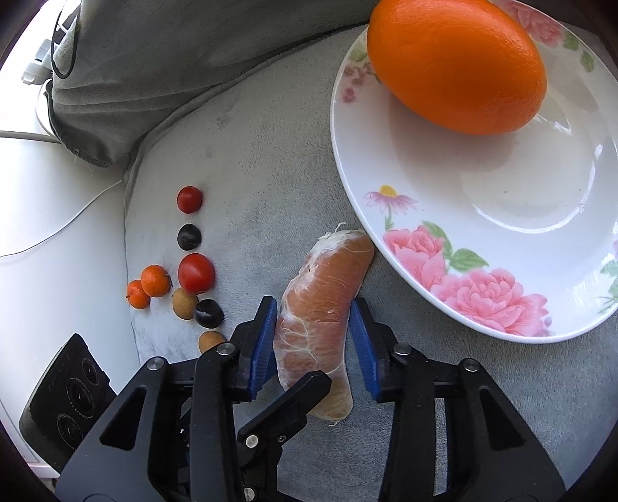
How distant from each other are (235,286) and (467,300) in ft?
0.496

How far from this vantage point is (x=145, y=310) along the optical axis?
0.276 m

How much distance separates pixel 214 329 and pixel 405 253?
170 mm

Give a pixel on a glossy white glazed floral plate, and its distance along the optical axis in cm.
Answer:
[479,216], 8.4 cm

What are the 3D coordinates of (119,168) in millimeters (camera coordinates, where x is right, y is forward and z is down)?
(-347, 310, -138)

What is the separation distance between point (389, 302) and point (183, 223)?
203 millimetres

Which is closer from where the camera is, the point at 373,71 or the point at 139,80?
the point at 373,71

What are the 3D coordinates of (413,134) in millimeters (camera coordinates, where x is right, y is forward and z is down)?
(48, 95, -51)

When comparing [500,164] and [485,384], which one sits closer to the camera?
[485,384]

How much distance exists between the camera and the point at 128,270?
331 millimetres

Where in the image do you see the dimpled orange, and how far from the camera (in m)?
(455, 65), 0.048 m

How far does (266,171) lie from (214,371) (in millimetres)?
129

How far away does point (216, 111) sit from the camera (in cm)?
19.4

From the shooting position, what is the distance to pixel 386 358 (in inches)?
2.94

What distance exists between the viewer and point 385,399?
0.063 metres

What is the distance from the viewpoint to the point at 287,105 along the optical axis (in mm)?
148

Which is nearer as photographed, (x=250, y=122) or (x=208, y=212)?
(x=250, y=122)

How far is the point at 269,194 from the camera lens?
0.154m

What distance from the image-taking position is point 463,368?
0.210ft
